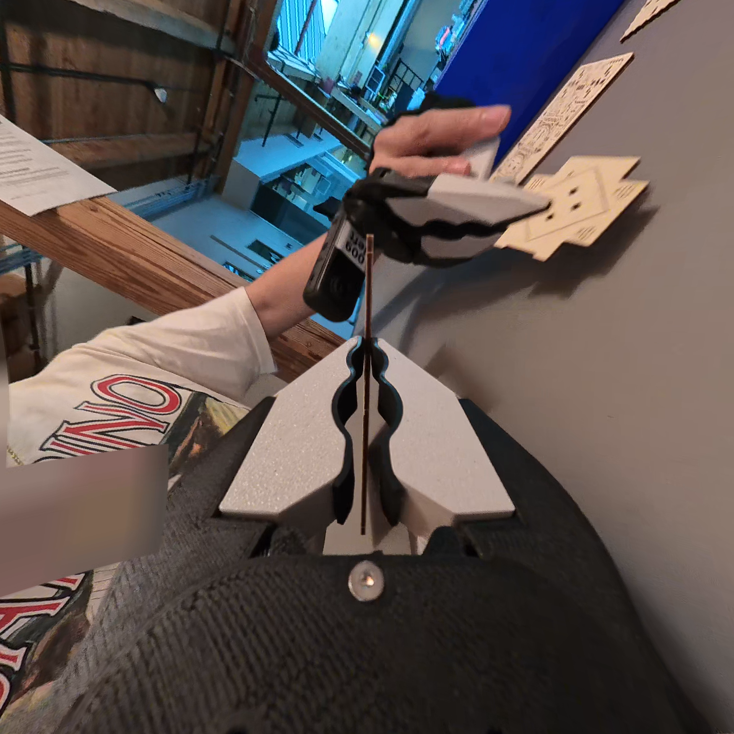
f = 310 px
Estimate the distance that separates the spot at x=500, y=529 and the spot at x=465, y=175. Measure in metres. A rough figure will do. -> 0.20 m.
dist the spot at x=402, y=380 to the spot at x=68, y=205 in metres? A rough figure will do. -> 1.16 m.
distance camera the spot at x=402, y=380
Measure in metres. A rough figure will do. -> 0.10 m.
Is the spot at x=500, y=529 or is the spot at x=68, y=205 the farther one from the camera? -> The spot at x=68, y=205.
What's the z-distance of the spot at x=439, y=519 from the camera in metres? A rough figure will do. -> 0.06 m.
